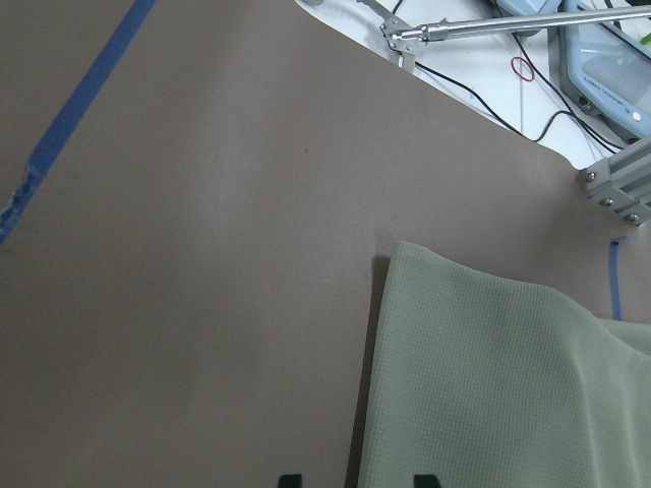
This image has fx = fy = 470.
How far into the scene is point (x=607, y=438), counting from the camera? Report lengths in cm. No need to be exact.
32 cm.
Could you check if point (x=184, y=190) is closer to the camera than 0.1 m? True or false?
False.
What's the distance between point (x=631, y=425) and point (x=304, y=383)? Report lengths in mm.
253 mm.
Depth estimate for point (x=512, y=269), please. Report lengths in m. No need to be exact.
0.34 m.
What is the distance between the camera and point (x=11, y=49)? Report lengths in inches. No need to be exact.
9 in.
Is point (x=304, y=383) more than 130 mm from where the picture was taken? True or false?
True.
